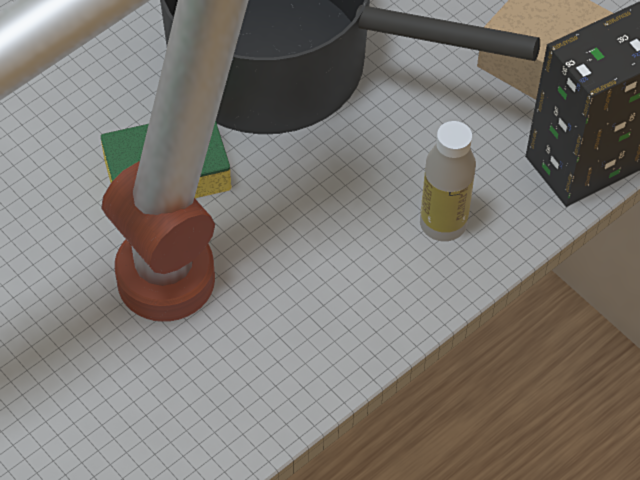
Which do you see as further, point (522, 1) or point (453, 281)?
point (522, 1)

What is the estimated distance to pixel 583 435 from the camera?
2.320 metres

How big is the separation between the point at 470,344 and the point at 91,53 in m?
0.934

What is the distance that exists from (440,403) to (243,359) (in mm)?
926

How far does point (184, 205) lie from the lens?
1378 mm

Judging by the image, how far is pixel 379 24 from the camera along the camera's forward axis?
5.007 feet

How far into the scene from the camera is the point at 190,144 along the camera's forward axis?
1322mm

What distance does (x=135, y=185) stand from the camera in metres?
1.382

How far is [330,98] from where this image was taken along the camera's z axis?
62.39 inches

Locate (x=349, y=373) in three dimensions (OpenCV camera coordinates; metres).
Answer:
(0.026, 0.117, 1.453)

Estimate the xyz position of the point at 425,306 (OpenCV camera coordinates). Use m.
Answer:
(0.095, 0.060, 1.491)

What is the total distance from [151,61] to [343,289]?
0.324 meters

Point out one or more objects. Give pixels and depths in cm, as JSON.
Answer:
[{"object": "bottle", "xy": [448, 183], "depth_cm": 145.3}]

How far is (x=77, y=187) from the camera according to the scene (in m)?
1.559

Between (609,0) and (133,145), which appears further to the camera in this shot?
(609,0)

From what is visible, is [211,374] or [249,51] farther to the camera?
[249,51]

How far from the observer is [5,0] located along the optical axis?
168.6cm

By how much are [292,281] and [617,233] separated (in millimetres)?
877
